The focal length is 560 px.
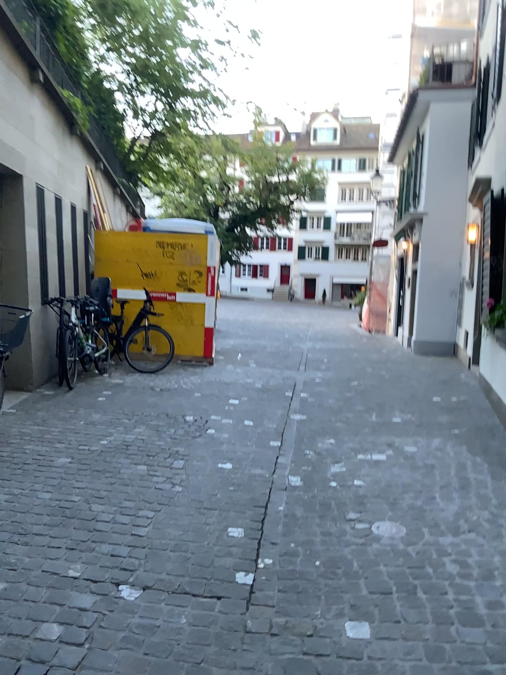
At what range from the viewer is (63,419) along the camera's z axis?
4.92 metres

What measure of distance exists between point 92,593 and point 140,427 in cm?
258

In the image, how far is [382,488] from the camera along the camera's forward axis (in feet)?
11.6

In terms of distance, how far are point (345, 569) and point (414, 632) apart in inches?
19.8

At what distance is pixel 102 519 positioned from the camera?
9.78 feet

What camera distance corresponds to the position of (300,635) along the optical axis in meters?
2.11

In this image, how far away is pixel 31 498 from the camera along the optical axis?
10.5 feet

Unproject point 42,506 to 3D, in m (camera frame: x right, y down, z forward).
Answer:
(-1.16, 0.98, 3.11)

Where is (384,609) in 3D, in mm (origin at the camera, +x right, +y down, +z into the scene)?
(535, 1123, 2260)

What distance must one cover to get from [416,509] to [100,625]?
6.15 ft

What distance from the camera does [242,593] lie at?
2.38 metres

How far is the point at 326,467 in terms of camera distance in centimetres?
399

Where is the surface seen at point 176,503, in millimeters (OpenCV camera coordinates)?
(-438, 1008, 3262)

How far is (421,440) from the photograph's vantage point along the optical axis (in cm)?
450

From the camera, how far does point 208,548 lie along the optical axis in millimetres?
2750

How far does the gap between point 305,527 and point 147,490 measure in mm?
1016
